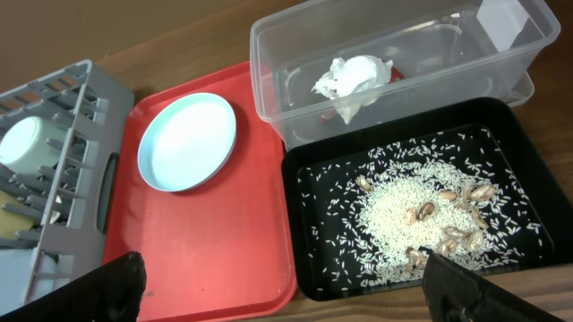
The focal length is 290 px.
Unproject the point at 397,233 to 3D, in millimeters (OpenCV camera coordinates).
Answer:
(131, 85, 333)

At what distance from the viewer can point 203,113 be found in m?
0.514

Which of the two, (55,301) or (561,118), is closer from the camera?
(55,301)

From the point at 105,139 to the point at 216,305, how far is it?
34.7 cm

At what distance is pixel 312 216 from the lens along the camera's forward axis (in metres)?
0.375

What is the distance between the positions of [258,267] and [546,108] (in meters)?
0.398

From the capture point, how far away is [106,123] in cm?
51.3

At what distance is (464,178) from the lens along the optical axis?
0.338 m

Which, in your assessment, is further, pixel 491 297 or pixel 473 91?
pixel 473 91

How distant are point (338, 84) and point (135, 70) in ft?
1.604

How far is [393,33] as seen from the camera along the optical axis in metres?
0.457

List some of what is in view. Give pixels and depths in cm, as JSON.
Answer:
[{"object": "plate", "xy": [187, 141], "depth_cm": 49.6}]

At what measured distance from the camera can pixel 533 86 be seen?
34.8cm

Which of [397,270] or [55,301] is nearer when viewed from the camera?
[55,301]

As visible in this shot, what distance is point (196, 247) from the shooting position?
1.331 feet

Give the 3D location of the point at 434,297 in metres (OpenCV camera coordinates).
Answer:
(0.046, 0.042, 0.088)

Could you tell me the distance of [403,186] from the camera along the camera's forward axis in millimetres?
355

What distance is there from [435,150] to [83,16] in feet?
2.450
